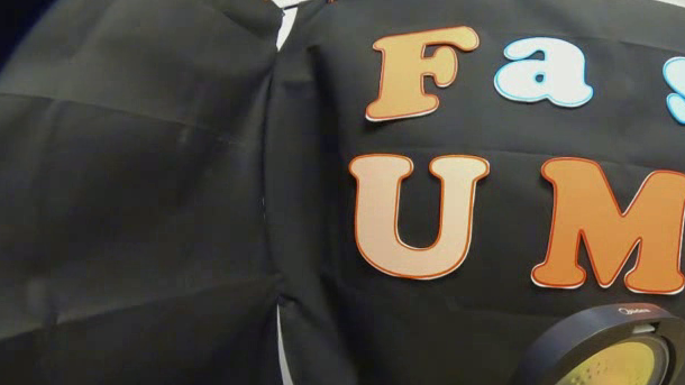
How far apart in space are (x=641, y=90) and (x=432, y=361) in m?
0.88

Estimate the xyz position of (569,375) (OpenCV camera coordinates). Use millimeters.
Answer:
(187, 180, 225)

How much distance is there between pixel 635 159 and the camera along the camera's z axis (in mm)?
551

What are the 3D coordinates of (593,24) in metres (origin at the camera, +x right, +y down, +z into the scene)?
(0.537, -0.519, 0.645)

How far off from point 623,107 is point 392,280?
698 millimetres

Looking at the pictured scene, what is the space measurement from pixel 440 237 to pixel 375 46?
0.60 meters

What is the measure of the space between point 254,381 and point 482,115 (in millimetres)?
919

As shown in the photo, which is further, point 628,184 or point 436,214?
point 436,214

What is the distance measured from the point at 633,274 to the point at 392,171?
0.59 metres

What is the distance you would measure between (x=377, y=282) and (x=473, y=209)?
11.86 inches

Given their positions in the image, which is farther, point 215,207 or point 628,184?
point 215,207

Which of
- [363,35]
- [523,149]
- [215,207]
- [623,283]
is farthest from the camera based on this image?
[363,35]

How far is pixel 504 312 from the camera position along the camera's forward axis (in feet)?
2.14

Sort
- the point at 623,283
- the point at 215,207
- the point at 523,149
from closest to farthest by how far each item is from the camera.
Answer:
the point at 623,283 < the point at 523,149 < the point at 215,207

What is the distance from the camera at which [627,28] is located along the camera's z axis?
602 millimetres

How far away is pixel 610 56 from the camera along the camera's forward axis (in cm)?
61.9

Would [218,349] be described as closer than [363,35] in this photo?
Yes

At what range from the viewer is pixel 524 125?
0.69 meters

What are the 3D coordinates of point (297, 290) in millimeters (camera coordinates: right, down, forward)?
(-135, 288, 950)

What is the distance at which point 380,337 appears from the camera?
0.82 meters

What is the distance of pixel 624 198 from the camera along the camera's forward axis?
0.55 metres

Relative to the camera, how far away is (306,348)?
0.94 metres

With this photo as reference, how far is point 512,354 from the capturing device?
62.9 centimetres
